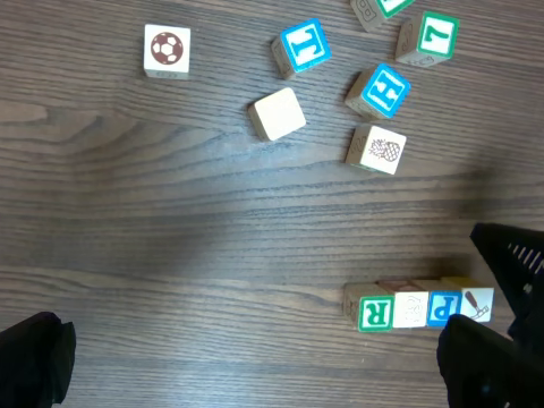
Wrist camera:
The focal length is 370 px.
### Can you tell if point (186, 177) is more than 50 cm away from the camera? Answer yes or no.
no

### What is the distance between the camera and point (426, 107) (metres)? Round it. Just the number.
0.32

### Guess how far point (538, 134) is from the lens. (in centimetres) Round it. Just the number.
35

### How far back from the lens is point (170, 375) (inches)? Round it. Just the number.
12

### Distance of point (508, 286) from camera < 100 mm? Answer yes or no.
no

